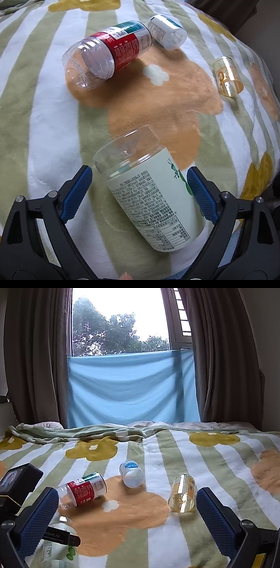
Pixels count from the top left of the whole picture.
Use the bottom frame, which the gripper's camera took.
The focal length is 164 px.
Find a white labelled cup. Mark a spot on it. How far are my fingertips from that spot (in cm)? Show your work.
Where the fingertips would meet: at (127, 487), depth ≈ 12.9 cm
White labelled cup: at (131, 474), depth ≈ 43.9 cm
Forward = object depth − fingertip depth = 43.9 − 12.9 = 31.0 cm
Right of the fingertips ≈ 1.5 cm
Down from the fingertips ≈ 4.9 cm
Total distance = √(forward² + right² + down²) = √(31.0² + 1.5² + 4.9²) = 31.4 cm
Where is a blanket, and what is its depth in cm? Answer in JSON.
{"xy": [179, 540], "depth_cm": 24.6}
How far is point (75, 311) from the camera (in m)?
1.076
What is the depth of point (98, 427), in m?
0.924
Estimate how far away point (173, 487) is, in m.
0.375
